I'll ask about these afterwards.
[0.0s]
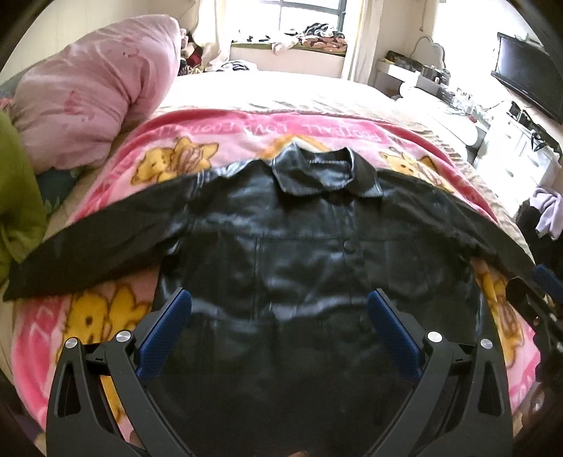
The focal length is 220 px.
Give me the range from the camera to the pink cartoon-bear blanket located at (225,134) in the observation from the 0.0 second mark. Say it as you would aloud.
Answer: fifty centimetres
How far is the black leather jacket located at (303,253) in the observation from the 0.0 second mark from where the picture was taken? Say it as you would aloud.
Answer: twenty-eight centimetres
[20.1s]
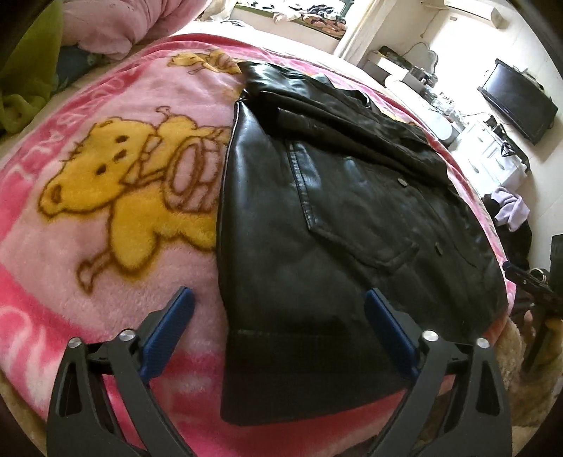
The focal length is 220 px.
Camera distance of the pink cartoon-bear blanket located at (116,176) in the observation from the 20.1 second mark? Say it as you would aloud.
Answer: thirteen centimetres
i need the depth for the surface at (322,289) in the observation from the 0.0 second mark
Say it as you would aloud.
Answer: twenty-four centimetres
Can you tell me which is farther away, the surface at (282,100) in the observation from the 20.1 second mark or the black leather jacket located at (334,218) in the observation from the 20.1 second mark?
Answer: the surface at (282,100) in the observation from the 20.1 second mark
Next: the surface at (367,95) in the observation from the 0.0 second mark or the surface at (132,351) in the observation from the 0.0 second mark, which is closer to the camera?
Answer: the surface at (132,351) in the observation from the 0.0 second mark
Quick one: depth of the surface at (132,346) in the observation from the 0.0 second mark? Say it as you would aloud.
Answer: six centimetres
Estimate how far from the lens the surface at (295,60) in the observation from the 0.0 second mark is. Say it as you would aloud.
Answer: two hundred one centimetres
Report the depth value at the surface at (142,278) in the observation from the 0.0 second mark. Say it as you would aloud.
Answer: twenty-four centimetres
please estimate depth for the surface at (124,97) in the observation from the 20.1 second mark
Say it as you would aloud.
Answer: twenty centimetres
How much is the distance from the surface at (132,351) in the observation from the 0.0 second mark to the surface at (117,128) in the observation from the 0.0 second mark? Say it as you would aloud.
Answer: seventy-one centimetres
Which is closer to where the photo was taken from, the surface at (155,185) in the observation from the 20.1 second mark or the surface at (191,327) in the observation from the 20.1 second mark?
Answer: the surface at (191,327) in the observation from the 20.1 second mark
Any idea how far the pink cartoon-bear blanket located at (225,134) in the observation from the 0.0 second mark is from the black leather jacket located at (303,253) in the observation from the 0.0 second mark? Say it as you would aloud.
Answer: thirty-nine centimetres
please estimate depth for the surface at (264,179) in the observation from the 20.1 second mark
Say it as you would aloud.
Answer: fifteen centimetres
